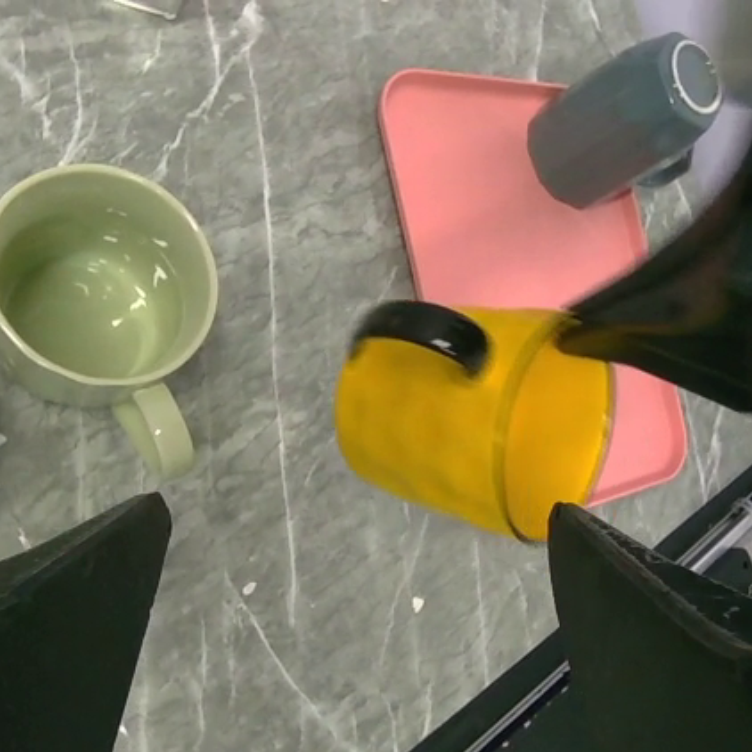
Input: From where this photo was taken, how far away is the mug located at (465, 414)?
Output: 23.6cm, roughly.
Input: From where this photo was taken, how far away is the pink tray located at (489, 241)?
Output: 47.9cm, roughly.
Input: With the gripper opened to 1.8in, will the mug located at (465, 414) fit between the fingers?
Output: no
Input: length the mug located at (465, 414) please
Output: It's about 11.2cm long.
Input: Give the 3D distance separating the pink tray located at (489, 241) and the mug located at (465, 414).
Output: ~27.7cm
